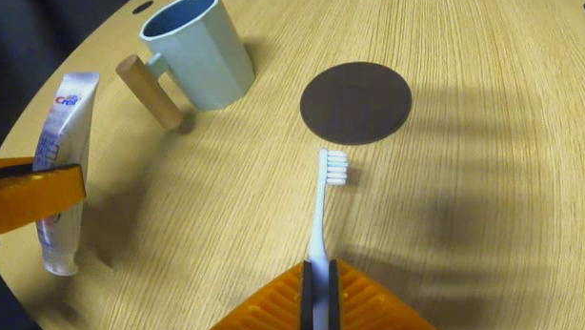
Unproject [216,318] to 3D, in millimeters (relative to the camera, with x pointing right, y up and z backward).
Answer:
(-53, -119, -180)

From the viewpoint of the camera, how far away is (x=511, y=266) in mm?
148

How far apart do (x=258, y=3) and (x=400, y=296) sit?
1.381 feet

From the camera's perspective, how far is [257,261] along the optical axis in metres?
0.195

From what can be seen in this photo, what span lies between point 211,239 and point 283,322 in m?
0.125

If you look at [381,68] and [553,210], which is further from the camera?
[381,68]

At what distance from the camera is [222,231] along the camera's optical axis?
21.2 centimetres

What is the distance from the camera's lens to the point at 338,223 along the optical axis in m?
0.195

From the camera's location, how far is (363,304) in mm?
108

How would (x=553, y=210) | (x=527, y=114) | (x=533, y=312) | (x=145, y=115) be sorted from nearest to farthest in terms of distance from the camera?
(x=533, y=312) < (x=553, y=210) < (x=527, y=114) < (x=145, y=115)

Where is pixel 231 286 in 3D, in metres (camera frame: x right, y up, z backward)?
(-0.042, -0.094, -0.190)

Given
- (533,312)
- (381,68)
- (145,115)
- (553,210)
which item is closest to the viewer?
(533,312)

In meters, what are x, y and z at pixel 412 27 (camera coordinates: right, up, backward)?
(0.126, 0.164, -0.275)

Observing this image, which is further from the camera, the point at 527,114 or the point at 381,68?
the point at 381,68

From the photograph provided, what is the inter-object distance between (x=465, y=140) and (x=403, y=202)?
0.073m

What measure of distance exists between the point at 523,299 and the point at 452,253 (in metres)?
0.066

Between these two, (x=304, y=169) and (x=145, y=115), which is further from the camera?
(x=145, y=115)

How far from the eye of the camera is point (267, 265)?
7.56 inches

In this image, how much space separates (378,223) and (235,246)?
9.8 centimetres

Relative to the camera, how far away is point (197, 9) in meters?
0.241

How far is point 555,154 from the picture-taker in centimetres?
17.0

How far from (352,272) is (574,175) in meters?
0.188

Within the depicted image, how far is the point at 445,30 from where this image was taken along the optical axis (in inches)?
10.34
